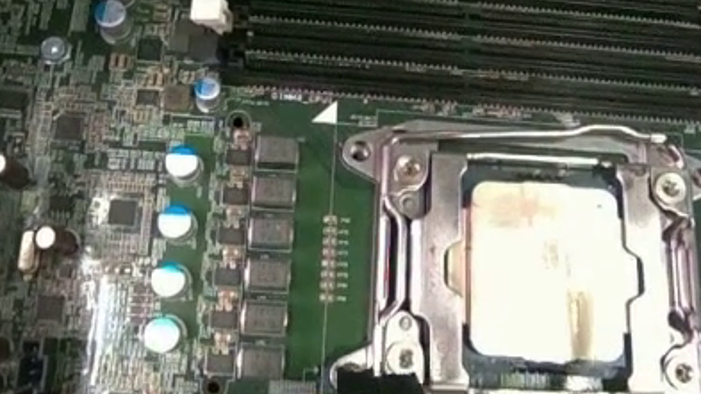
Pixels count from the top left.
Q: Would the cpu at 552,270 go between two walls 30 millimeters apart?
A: No
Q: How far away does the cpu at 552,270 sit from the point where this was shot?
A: About 7 inches
